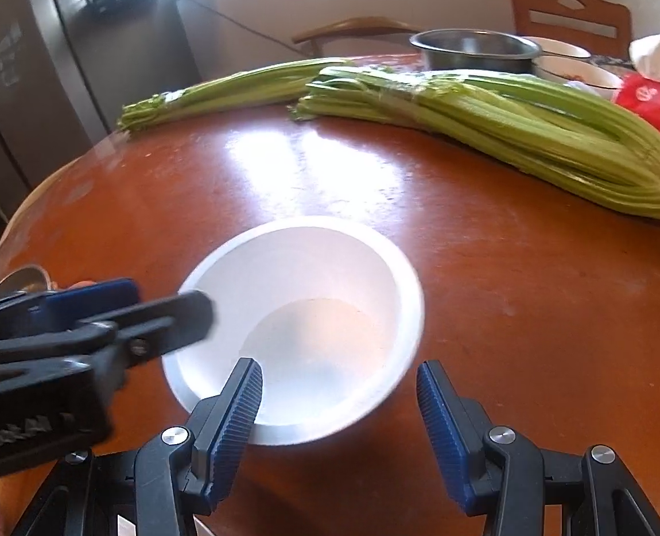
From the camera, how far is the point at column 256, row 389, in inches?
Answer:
Approximately 4.3 inches
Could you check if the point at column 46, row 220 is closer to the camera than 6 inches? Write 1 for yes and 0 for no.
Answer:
0
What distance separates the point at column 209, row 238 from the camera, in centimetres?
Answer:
Approximately 26.5 centimetres
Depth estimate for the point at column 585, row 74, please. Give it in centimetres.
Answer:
Approximately 29.3 centimetres
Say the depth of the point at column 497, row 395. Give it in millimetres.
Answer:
Approximately 146 millimetres
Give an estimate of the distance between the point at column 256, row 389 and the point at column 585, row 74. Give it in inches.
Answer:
Approximately 18.3 inches
